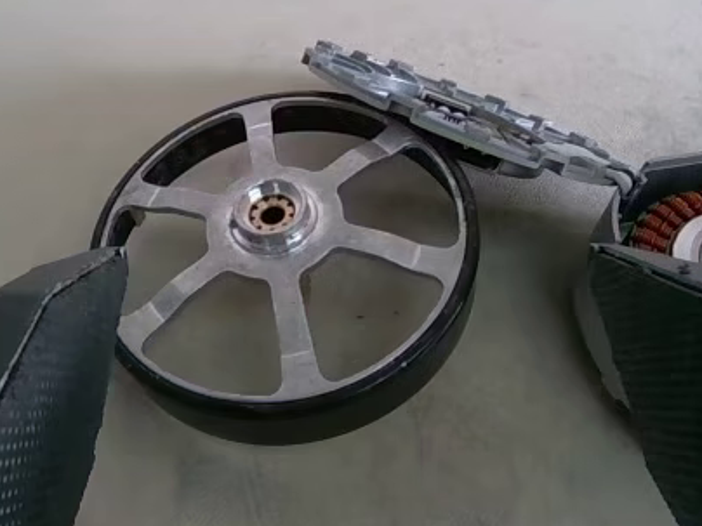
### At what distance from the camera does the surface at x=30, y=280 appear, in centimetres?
~7.9 centimetres

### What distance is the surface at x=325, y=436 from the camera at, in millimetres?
~132 millimetres

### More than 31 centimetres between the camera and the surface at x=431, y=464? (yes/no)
no

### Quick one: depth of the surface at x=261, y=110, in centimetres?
~16.2 centimetres

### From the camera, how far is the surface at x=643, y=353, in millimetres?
~91 millimetres

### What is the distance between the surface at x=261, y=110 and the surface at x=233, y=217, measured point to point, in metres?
~0.036 metres

